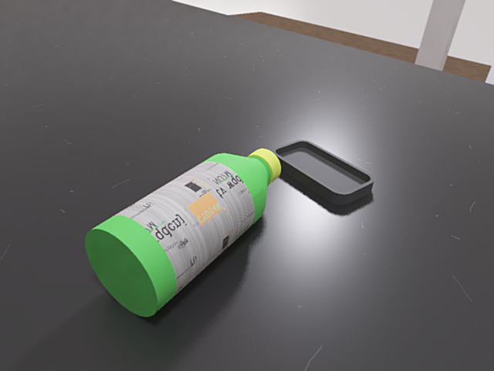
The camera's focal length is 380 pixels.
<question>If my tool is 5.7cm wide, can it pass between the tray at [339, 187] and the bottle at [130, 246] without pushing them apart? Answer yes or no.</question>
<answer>no</answer>
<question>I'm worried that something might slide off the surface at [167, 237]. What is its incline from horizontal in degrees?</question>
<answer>approx. 39°</answer>
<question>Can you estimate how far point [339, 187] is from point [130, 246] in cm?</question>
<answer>approx. 21.7cm</answer>
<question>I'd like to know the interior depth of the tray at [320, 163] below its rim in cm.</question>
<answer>approx. 0.8cm</answer>
